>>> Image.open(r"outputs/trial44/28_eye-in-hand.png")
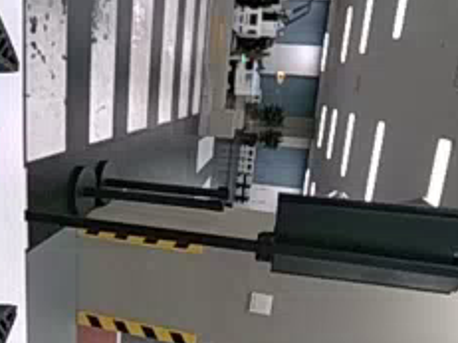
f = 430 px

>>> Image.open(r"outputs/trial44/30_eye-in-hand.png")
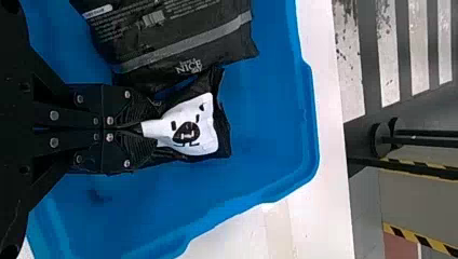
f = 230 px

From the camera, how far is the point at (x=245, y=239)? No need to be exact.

30 centimeters

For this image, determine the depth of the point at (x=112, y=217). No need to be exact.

18 centimeters

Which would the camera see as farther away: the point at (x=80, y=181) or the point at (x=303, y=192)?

the point at (x=303, y=192)

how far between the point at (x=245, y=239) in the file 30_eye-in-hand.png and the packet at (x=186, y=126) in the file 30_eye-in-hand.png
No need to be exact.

19 centimeters

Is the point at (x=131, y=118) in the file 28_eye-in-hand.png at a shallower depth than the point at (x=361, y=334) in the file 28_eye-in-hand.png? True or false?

false

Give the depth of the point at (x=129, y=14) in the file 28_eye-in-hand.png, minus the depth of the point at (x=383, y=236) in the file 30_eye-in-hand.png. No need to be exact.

85 centimeters

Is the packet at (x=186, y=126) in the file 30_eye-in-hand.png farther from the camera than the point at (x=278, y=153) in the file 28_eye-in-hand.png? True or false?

false

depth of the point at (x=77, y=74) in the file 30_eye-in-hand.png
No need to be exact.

19 centimeters

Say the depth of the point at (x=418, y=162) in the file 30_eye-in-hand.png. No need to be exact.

194 centimeters

